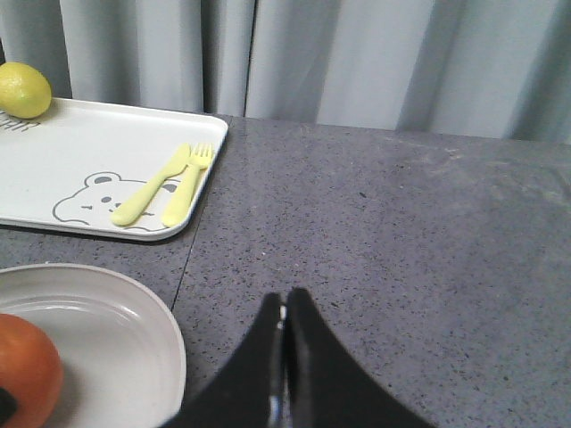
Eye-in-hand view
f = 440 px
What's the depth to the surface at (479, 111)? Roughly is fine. 26 inches.
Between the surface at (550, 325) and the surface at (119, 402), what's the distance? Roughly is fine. 13 inches.
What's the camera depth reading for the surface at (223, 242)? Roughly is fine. 16 inches.
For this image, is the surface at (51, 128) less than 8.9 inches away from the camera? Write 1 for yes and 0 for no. 0
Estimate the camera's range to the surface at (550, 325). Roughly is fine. 14 inches.
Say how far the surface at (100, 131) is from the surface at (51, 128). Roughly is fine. 2 inches.
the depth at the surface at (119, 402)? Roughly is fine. 10 inches.
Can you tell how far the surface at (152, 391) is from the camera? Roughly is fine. 11 inches.
